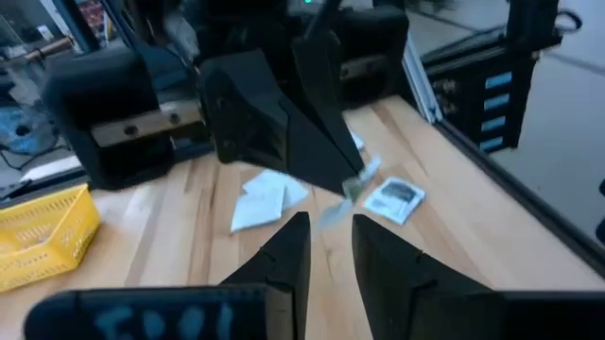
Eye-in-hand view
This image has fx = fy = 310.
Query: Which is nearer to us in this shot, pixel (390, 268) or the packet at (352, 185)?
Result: pixel (390, 268)
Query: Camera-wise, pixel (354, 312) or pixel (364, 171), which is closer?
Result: pixel (364, 171)
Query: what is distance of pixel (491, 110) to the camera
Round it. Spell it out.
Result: twenty-one inches
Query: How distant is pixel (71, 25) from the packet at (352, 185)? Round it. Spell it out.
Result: thirty-five inches
